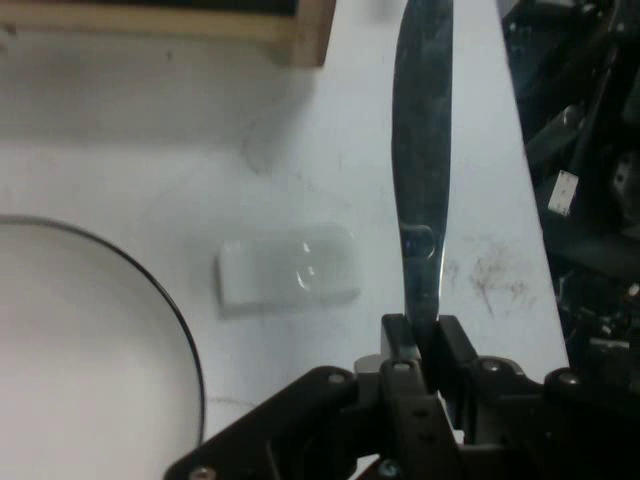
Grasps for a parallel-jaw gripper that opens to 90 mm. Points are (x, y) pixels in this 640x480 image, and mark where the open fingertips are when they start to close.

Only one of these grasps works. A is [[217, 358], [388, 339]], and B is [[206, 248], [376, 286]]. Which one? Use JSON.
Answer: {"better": "B", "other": "misses"}

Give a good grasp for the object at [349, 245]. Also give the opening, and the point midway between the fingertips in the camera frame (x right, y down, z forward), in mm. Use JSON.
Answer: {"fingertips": [[207, 282], [373, 258]], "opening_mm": 86, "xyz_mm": [-15, 16, 312]}

